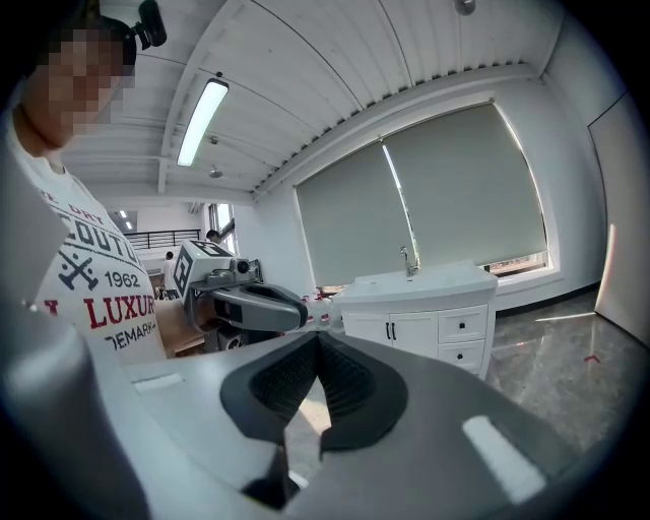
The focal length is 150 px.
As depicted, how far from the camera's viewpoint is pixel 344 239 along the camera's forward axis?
94.94 inches

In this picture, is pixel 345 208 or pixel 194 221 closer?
pixel 345 208

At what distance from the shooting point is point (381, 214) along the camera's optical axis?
6.656ft

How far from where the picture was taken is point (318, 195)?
8.449 feet

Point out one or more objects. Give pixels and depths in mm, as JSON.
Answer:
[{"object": "cabinet", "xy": [427, 319], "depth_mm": 791}]

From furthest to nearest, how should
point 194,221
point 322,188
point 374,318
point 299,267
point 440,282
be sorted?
point 194,221
point 299,267
point 322,188
point 374,318
point 440,282

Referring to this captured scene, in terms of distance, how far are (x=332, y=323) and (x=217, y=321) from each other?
222.4 centimetres

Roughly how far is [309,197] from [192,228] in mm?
7038

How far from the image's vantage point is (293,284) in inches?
119.29

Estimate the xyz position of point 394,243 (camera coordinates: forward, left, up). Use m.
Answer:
(1.983, -0.981, 0.189)

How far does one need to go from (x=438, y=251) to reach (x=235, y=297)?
7.158ft

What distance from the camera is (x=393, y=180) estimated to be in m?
1.855

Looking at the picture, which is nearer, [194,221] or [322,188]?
[322,188]

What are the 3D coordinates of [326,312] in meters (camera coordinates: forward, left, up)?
(2.246, -0.053, -0.841)

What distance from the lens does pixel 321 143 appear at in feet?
6.742

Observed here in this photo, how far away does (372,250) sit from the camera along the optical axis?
2.181m

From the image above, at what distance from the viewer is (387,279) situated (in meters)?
1.275

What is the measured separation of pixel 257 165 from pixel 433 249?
3078mm
